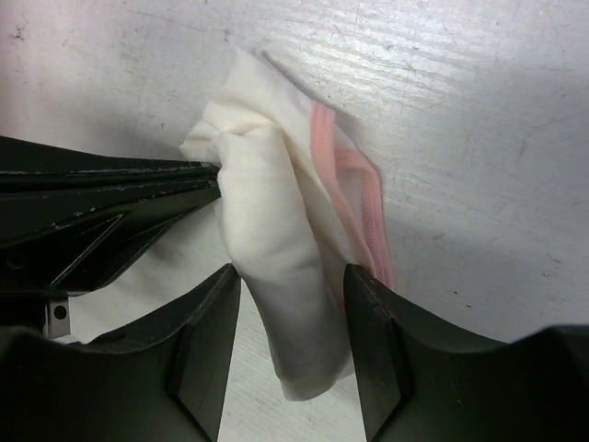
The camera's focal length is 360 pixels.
Q1. depth of the spot at pixel x=326, y=358
Answer in millimeters. A rough figure will do. Number only.
A1. 138

Q2. Distance to the spot at pixel x=73, y=140 exceeds distance to the spot at pixel x=422, y=319 by how much? Answer in millimeters. A rough figure will do. Number only.
A2. 117

Q3. What is the direct line distance between the spot at pixel x=149, y=29 and the spot at pixel x=87, y=426? Answer in millimeters. A rough figure will do. Number only.
A3. 164

Q4. Depth of the spot at pixel x=149, y=29 from the viewer? Answer in millimeters. A rough figure will do. Number only.
A4. 161

Q5. Camera-wise, the spot at pixel x=454, y=91 or the spot at pixel x=87, y=426, which is closer?
A5. spot at pixel x=87, y=426

Q6. Say the depth of the spot at pixel x=76, y=316. Answer in millimeters. A rough figure will do. Number only.
A6. 246

Q7. Next, the distance between the spot at pixel x=73, y=140 and the spot at pixel x=76, y=316. Answer in millimeters. A rough figure will do. Number only.
A7. 122

